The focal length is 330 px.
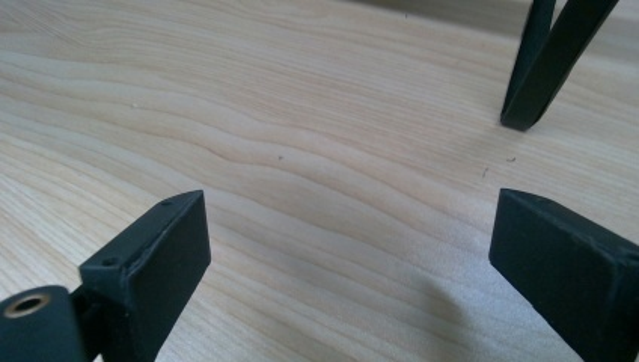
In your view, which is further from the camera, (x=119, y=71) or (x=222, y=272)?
(x=119, y=71)

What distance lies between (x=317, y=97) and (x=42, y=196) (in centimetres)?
10.5

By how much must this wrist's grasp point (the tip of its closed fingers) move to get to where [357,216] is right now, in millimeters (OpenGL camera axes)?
(3, -5, 10)

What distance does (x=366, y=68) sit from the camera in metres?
0.140

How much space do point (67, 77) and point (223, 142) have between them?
91 mm

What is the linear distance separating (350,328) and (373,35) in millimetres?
127

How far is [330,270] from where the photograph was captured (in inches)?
3.69

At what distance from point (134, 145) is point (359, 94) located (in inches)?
3.52

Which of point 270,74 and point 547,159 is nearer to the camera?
point 547,159

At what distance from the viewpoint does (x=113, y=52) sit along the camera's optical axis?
0.522 ft

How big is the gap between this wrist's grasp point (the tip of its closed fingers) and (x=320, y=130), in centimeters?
2.9

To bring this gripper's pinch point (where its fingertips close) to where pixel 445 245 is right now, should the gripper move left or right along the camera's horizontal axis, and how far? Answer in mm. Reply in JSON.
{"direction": "right", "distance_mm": 28}

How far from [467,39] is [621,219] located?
9.3cm

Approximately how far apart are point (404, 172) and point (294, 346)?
0.063m

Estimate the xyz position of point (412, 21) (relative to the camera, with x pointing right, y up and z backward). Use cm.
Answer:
(4.5, 7.7, -15.7)

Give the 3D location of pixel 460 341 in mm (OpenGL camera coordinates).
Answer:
(36, -40, -82)

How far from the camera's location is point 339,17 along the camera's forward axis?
163 mm

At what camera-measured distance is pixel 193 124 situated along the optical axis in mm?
129

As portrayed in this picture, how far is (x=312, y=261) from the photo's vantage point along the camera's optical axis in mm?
96

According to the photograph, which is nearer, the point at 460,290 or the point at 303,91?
the point at 460,290

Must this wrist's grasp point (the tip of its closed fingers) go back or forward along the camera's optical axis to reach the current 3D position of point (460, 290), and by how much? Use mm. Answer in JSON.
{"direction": "back", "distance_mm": 24}

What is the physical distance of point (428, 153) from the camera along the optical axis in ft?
0.375

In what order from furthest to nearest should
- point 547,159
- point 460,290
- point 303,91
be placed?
1. point 303,91
2. point 547,159
3. point 460,290

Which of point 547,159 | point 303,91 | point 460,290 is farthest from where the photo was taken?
point 303,91

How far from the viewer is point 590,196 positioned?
10.1 centimetres

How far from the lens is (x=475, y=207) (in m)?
0.102

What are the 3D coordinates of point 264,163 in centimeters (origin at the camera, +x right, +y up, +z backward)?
(-1.9, 0.6, -11.6)
